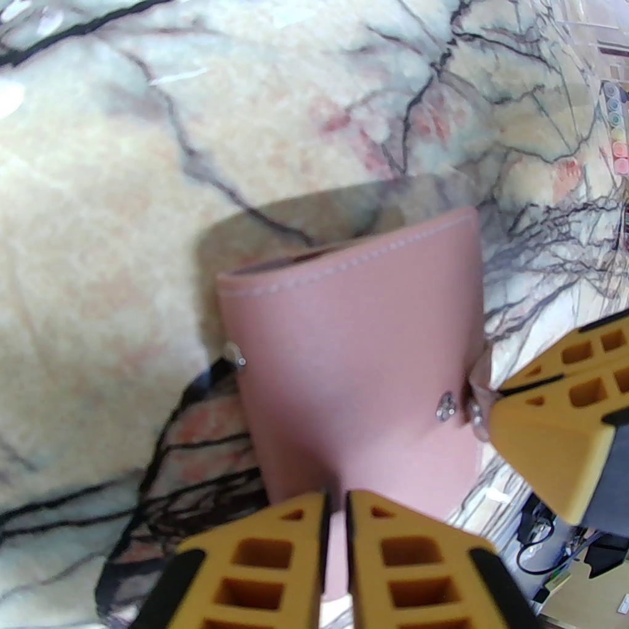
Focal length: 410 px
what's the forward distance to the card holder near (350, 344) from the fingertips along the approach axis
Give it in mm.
approximately 9 millimetres
